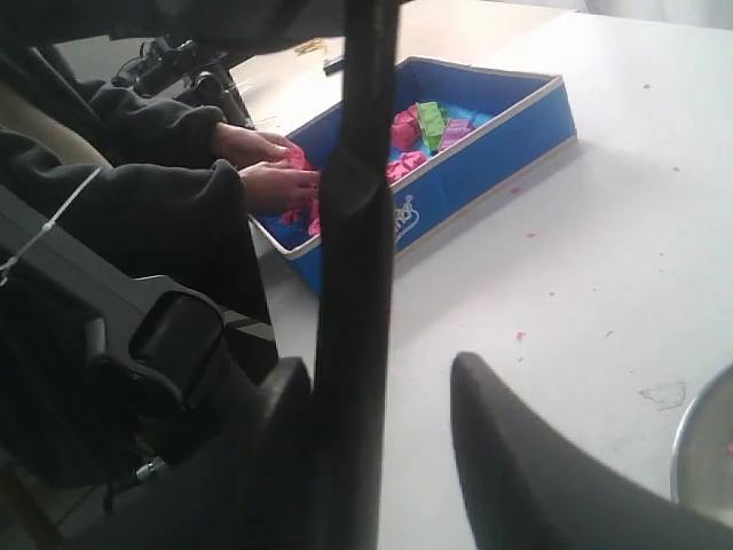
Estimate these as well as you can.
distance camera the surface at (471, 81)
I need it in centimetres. 91.3
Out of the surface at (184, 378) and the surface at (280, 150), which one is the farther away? surface at (280, 150)
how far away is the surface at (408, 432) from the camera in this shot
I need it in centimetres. 49.9
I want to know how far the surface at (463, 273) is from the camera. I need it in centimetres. 65.1
